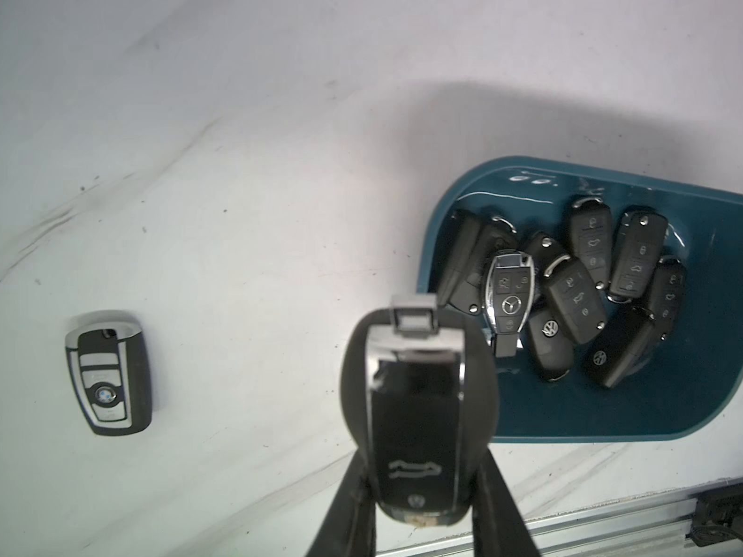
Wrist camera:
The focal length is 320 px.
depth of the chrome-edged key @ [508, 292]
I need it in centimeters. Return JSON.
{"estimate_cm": 21.6}
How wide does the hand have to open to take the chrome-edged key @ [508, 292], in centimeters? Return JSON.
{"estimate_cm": 3.4}
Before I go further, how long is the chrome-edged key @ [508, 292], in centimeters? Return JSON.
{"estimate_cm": 7.3}
